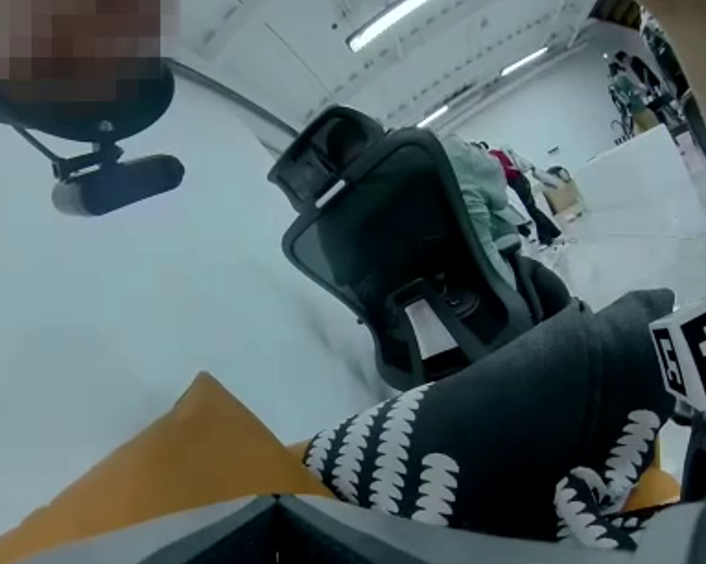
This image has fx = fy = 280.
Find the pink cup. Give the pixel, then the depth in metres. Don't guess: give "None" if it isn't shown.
None
